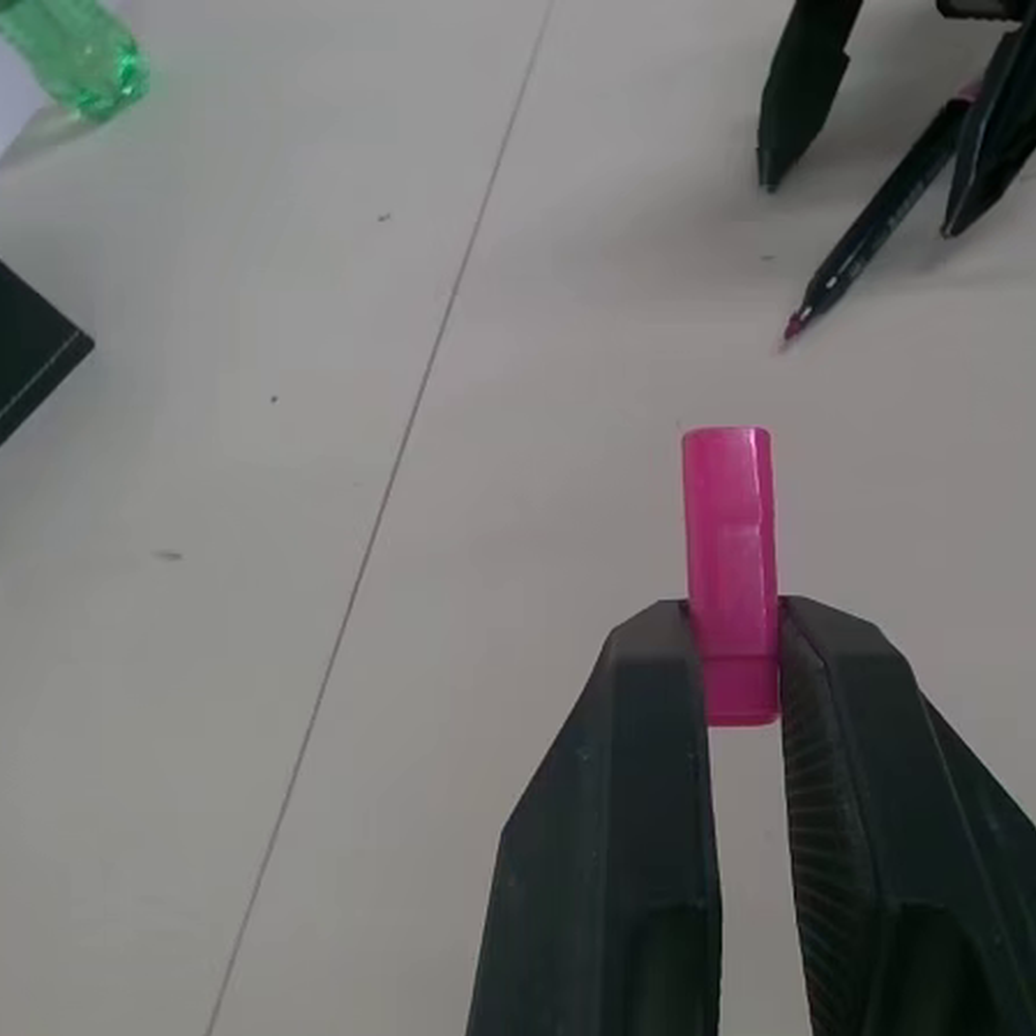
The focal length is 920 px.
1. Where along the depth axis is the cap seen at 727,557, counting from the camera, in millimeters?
~97 millimeters.
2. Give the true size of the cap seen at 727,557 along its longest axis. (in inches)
~1.3 inches.
